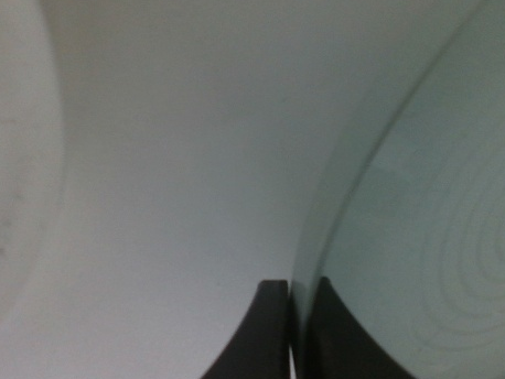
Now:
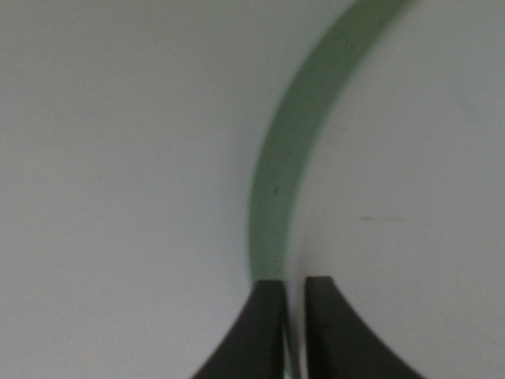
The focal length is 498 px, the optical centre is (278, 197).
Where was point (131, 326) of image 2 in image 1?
[155, 343]
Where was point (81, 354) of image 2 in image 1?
[105, 373]
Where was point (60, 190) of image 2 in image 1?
[72, 214]
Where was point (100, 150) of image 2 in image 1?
[113, 171]
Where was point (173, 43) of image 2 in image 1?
[185, 53]
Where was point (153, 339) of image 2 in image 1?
[178, 354]
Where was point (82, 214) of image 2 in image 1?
[97, 237]
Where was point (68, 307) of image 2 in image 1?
[90, 330]
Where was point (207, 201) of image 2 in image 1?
[227, 216]
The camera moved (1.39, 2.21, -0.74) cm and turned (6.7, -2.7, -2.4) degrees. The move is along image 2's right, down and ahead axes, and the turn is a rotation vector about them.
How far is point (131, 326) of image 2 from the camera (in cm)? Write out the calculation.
In image 1: (155, 343)
Lens distortion: small
Without the rotation = (155, 343) rotated by (-6.7, 2.7, 2.4) degrees = (168, 402)
Parallax in y = 402 - 326 = 76 px
Pixels from centre = 402 - 197 = 205 px
Depth = (focal length * move down - pixels from centre * move ahead) / parallax = (498 * 2.21 - 205 * (-0.74)) / 76 = (1100.58 - (-151.7)) / 76 = 1252.28 / 76 = 16.5 cm
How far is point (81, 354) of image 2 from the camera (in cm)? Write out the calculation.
In image 1: (105, 373)
Lens distortion: small
Without the rotation = (105, 373) rotated by (-6.7, 2.7, 2.4) degrees = (115, 431)
Parallax in y = 431 - 354 = 77 px
Pixels from centre = 431 - 197 = 234 px
Depth = (focal length * move down - pixels from centre * move ahead) / parallax = (498 * 2.21 - 234 * (-0.74)) / 77 = (1100.58 - (-173.16)) / 77 = 1273.74 / 77 = 16.5 cm
